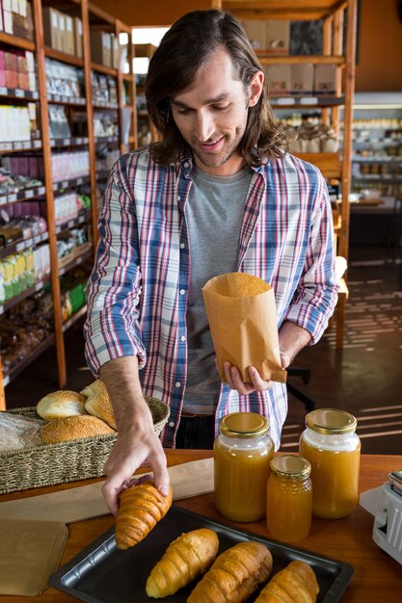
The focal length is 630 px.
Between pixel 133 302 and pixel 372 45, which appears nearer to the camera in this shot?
pixel 133 302

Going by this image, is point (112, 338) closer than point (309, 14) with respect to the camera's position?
Yes

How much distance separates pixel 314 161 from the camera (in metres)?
4.88

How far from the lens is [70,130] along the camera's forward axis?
5.56 meters

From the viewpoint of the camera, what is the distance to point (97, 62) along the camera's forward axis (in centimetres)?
598

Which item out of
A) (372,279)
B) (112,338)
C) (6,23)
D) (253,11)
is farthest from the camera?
(372,279)

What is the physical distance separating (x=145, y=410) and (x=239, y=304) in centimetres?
28

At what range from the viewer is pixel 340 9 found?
5.25 metres

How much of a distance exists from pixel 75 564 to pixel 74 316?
417 cm

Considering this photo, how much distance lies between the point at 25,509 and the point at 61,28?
4.26m

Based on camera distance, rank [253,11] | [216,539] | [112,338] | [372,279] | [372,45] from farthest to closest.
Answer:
1. [372,45]
2. [372,279]
3. [253,11]
4. [112,338]
5. [216,539]

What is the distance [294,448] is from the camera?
140 inches

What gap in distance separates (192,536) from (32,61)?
3666 mm

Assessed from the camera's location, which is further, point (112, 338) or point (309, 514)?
point (112, 338)

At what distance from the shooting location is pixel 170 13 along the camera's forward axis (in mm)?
8953

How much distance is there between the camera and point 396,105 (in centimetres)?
1005

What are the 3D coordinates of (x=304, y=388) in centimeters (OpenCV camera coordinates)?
(74, 63, 448)

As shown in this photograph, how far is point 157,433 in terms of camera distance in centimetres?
142

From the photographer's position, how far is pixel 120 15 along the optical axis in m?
9.02

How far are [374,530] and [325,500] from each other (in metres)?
0.11

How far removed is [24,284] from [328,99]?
268 cm

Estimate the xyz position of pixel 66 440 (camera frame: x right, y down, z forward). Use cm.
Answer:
(-29, 30, 136)

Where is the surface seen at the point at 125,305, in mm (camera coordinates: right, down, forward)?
(-192, 11, 1594)
